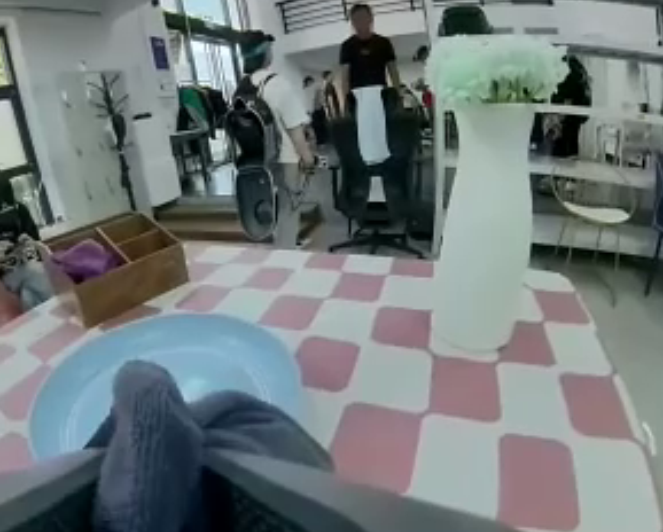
What is the true 3D distance from point (26, 21) to the cloth at (143, 464) in feet? A rough figure will do. about 14 feet
Tell me how far into the scene the plate at (177, 356) sits, measured from the camera. (Unit: feet) A rough figure will do. about 1 foot
depth of point (212, 230)
(Unit: feet) A rough figure will do. about 10 feet
